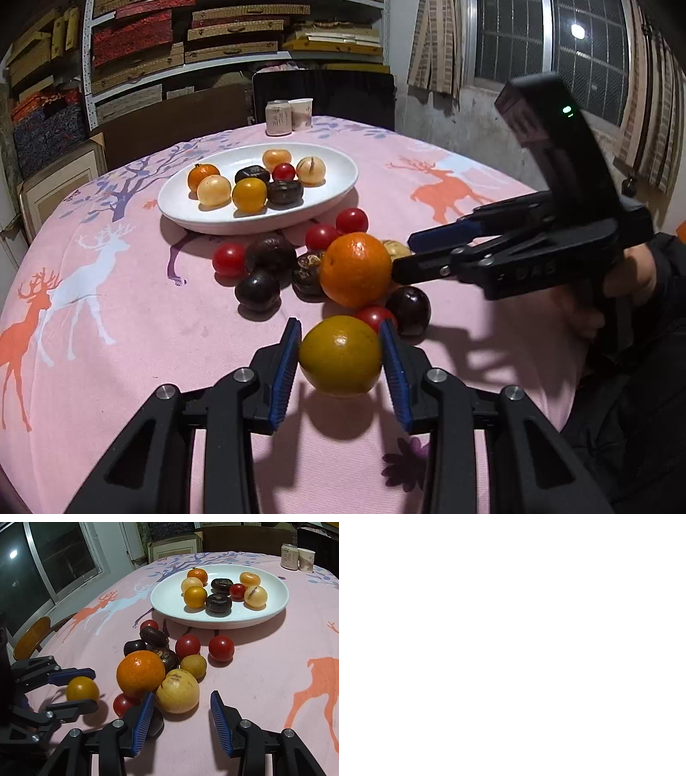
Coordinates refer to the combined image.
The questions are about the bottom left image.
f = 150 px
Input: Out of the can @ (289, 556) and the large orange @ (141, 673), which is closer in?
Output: large orange
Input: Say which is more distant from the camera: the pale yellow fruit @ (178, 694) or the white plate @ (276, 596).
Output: white plate
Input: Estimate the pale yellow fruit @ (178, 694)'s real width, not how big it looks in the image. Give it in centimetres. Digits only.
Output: 3.7
